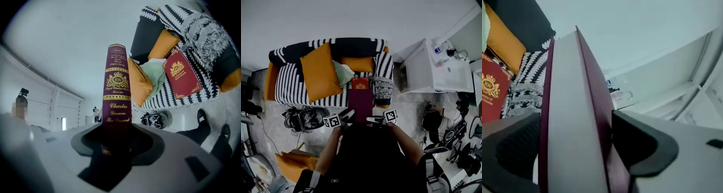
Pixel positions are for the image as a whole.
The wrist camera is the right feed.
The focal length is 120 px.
1. How far from the camera would you say point <658, 43> is in cm?
Around 104 centimetres
2. How much extra distance from the camera does point <655, 110> have compared with point <503, 65> in cm?
Around 303 centimetres
3. What's the camera's distance to point <655, 40> in cm?
Around 98 centimetres
4. Along the viewing direction, how far away is point <596, 12> in cm?
Around 62 centimetres
5. So how far is point <596, 12> from point <564, 21> in cm?
Around 22 centimetres
6. Please determine whether point <564, 21> is closer to the camera than point <679, 9>.
Yes
7. Give me the direct distance from point <679, 9> to point <655, 110>. Report lengths in cm.
Around 306 centimetres
